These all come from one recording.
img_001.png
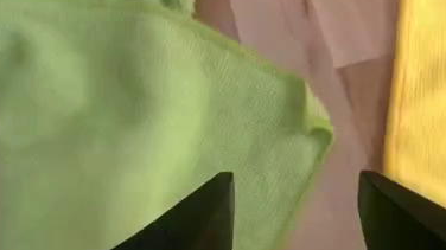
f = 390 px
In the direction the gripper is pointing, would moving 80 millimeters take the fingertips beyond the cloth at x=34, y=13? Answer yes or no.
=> no
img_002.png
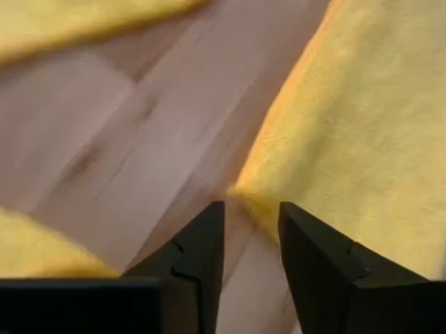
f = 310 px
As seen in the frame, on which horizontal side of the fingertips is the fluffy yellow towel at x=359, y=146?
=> right
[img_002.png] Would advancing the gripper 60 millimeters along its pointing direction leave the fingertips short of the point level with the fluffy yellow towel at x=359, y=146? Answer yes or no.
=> yes
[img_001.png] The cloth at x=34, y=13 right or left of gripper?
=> left
